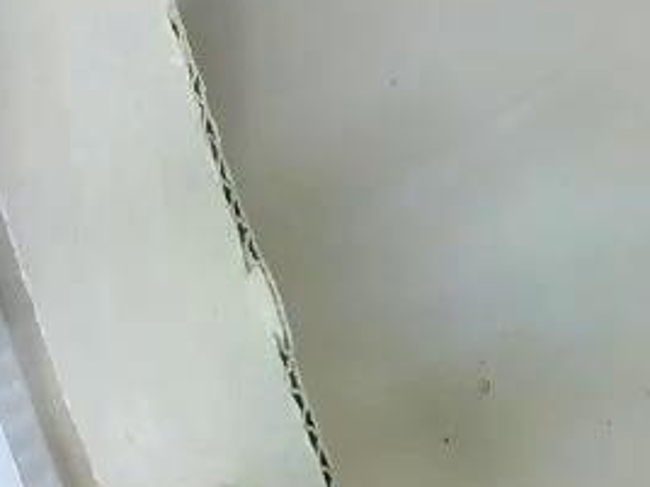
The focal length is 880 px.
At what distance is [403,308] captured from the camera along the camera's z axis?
0.32 metres

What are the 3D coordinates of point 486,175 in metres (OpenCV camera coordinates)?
(0.058, -0.025, 0.317)

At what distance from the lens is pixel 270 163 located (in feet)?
1.07

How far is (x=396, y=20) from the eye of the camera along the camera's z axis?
323 millimetres

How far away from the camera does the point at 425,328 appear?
0.32m

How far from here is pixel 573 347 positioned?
31.1 cm

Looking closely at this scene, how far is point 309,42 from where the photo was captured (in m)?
0.33

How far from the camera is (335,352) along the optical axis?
321 mm

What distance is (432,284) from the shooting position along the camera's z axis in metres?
0.32

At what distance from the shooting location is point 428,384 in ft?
1.04

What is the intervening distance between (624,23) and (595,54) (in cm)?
1.8

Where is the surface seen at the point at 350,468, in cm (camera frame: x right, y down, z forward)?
(0.8, 8.3, 31.9)

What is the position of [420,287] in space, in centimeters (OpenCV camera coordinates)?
(3.4, 1.6, 31.7)

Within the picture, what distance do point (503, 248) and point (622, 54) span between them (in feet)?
0.28
